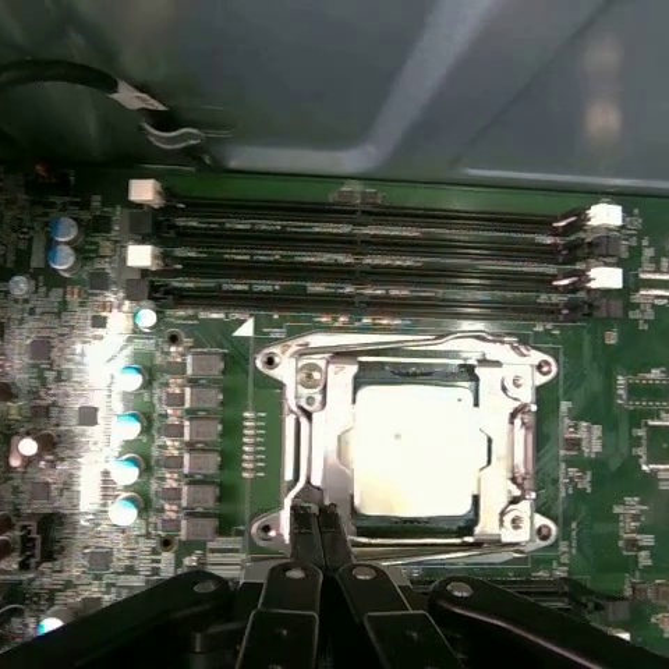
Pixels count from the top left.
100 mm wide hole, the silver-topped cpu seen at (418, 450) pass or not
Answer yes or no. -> Yes.
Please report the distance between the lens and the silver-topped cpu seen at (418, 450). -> 18.1 cm.
